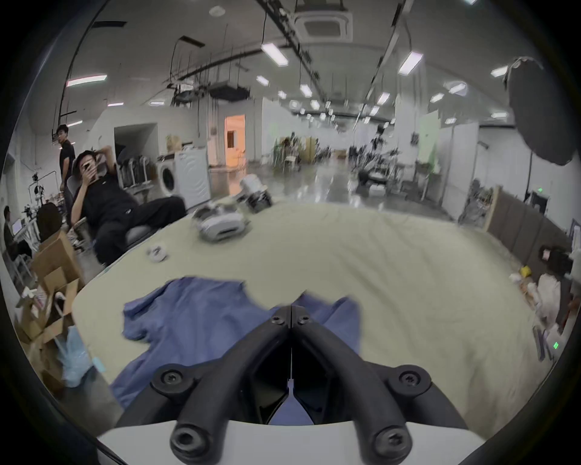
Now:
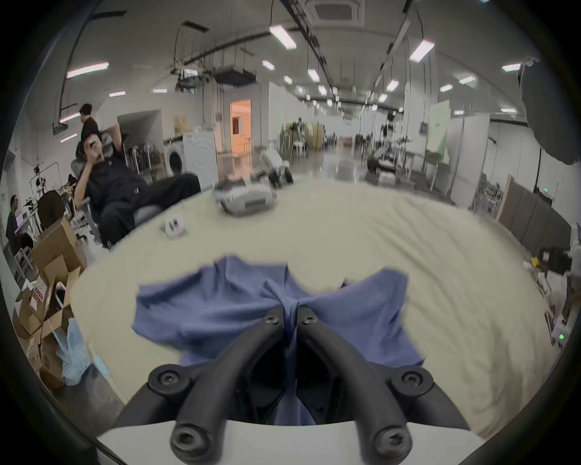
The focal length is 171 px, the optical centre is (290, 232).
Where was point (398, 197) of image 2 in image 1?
[376, 216]
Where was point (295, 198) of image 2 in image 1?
[268, 223]
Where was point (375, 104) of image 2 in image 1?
[367, 117]
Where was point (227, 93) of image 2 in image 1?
[222, 108]
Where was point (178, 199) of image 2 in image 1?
[165, 222]
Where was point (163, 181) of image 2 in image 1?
[153, 203]
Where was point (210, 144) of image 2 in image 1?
[201, 162]
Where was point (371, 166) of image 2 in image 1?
[363, 179]
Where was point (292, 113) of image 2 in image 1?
[286, 127]
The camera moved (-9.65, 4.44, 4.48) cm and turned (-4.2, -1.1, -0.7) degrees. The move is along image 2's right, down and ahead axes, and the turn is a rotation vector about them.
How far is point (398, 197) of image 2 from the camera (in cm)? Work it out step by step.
Match in image 1: (376, 216)
Lens distortion: too large to triangulate
Depth by eye ~ 77.1 cm
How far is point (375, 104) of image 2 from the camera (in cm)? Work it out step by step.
Match in image 1: (367, 117)
Lens distortion: too large to triangulate
Depth by eye ~ 483.0 cm
